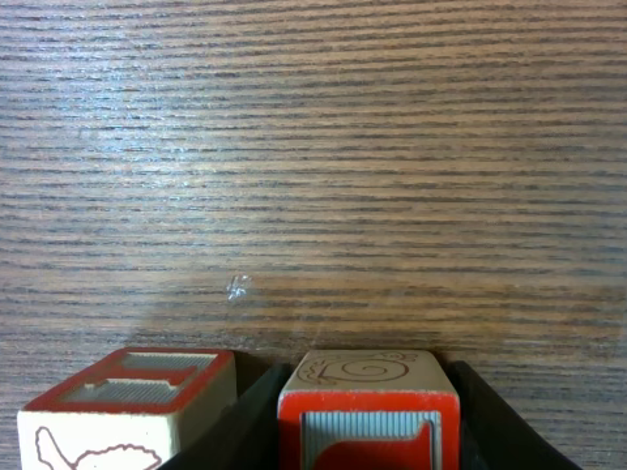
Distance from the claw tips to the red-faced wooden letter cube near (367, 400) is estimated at 2.8 cm.
